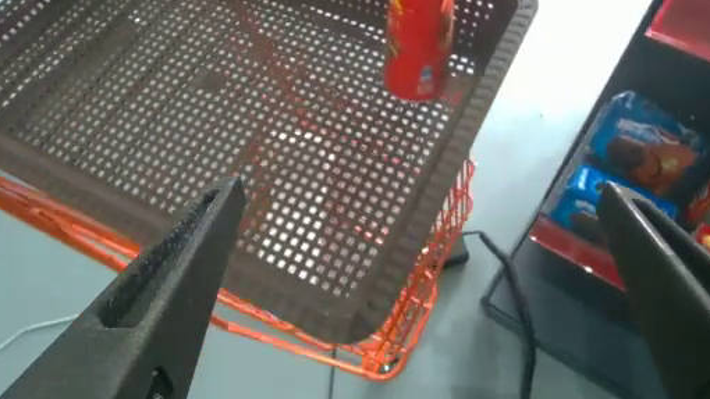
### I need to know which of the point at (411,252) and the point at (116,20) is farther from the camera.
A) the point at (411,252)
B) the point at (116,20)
B) the point at (116,20)

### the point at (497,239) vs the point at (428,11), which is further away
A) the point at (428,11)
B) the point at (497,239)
B) the point at (497,239)

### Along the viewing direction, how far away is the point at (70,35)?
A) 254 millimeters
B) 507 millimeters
B) 507 millimeters

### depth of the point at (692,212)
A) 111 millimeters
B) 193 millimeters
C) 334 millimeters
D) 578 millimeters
D) 578 millimeters

